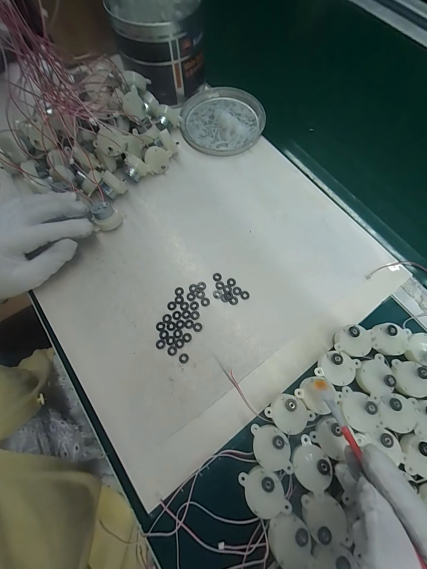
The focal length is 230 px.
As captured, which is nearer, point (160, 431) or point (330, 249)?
point (160, 431)

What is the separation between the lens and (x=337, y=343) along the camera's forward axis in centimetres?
23.8

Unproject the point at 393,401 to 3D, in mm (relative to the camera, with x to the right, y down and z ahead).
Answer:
(167, 108, 218)

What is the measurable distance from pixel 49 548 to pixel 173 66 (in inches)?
21.02

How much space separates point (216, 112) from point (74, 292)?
345mm

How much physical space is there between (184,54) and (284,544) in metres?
0.544

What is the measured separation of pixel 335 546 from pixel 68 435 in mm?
279

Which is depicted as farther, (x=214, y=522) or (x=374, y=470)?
(x=214, y=522)

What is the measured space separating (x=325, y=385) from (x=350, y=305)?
11.0cm

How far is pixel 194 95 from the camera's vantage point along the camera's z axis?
14.27 inches

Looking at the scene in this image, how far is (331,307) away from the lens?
0.274 m

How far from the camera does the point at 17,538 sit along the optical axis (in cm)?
18.0

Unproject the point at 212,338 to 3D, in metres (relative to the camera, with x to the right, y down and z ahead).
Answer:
(-0.001, 0.061, 0.266)

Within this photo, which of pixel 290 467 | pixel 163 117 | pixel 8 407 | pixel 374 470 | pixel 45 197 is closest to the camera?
pixel 374 470

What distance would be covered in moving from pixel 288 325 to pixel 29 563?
283 millimetres

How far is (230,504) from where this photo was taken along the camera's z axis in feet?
0.723

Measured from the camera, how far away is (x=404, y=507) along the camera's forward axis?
5.21 inches

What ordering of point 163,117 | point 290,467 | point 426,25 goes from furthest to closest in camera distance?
point 426,25 > point 163,117 > point 290,467

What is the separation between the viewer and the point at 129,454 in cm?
23.1

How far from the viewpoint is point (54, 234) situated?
257mm

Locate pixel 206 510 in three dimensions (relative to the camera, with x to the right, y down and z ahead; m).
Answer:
(-0.006, 0.204, 0.218)

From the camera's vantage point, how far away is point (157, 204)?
32.6 cm

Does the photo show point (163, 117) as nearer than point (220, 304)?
No
